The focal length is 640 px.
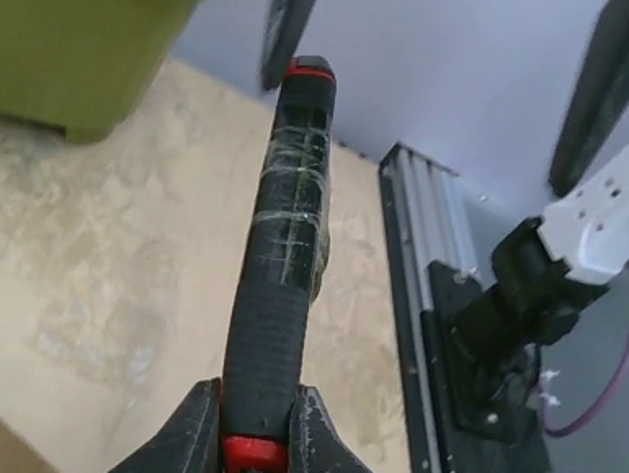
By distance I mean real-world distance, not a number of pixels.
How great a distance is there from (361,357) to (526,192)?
44.6cm

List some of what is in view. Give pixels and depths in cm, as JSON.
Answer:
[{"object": "handle", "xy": [283, 238], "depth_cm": 15.0}]

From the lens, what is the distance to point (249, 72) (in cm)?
72.0

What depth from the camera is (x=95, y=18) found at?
0.412 metres

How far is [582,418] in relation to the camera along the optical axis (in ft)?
2.004

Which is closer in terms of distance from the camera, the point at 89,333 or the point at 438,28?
the point at 89,333

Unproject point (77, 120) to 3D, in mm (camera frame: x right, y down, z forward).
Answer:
(-179, -87, 483)

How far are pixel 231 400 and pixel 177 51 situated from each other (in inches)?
24.94

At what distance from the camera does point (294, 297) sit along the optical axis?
0.140 m

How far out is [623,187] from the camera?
18.71 inches

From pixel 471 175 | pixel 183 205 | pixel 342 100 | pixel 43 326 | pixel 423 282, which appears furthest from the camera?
pixel 471 175

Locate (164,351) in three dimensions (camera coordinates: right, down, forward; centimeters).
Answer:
(-10.4, 7.9, 43.3)

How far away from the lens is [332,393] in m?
0.495

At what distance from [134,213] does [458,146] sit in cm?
46.6

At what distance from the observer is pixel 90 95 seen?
18.31 inches

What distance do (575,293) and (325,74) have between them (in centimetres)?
39.2

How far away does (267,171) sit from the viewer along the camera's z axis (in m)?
0.166

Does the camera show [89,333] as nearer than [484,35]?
Yes
